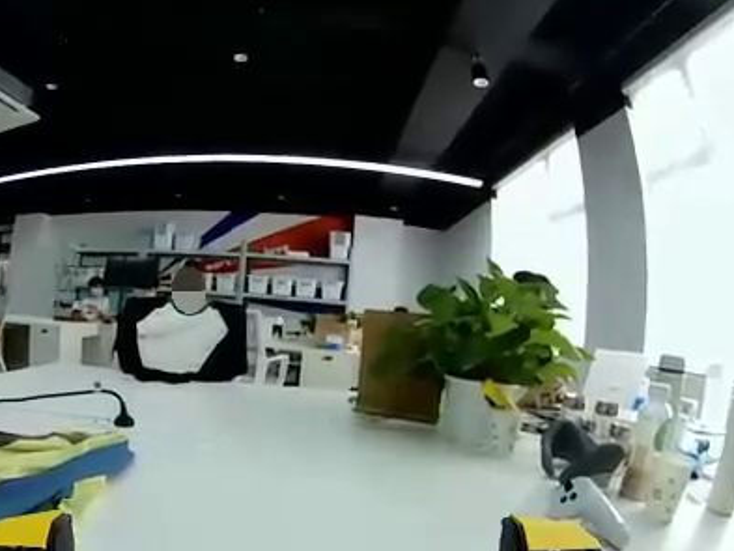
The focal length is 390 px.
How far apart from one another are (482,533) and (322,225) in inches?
214.49

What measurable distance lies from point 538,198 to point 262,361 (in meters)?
2.876

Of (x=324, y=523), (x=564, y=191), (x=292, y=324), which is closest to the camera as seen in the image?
(x=324, y=523)

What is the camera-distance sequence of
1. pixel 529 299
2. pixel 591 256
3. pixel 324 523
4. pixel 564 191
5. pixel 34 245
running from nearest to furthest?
pixel 324 523 < pixel 529 299 < pixel 591 256 < pixel 564 191 < pixel 34 245

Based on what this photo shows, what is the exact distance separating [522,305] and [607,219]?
7.459 ft

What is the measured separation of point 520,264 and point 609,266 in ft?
4.720

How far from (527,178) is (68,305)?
21.561ft

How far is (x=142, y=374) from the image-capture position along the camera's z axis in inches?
39.55

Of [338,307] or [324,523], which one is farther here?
[338,307]

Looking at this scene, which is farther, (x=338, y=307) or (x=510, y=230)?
(x=338, y=307)

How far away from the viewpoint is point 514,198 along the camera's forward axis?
397.2cm

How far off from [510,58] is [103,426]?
9.531 feet

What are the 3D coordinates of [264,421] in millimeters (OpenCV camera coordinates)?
(-203, 293, 733)

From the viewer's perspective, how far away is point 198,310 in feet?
4.191

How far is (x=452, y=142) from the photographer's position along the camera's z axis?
147.75 inches

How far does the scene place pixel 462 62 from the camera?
2.429 m

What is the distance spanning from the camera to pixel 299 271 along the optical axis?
5.369 m

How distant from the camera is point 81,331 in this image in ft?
10.182

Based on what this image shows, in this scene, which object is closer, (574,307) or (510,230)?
(574,307)

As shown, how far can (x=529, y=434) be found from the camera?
81.7 centimetres

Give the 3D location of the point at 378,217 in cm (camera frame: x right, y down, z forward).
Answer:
(17.8, -84.8, 573.9)

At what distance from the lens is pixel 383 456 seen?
0.599 metres

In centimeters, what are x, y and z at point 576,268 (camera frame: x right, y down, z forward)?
(167.9, -12.3, 283.4)
